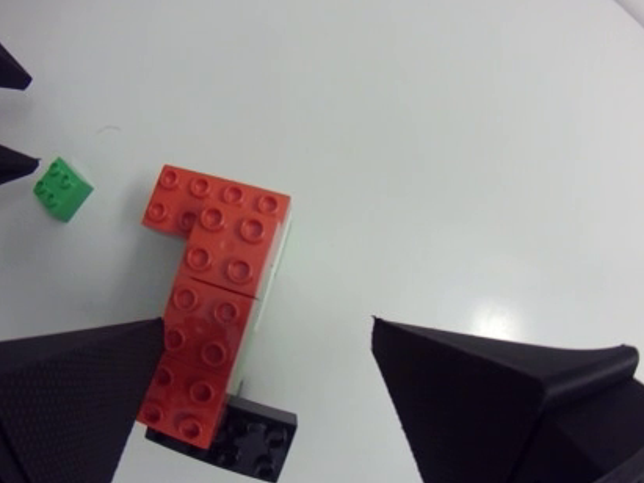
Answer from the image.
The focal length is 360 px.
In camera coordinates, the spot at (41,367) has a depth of 0.045 m.
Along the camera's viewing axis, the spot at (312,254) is 0.209 m out.
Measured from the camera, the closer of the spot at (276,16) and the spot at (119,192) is the spot at (119,192).
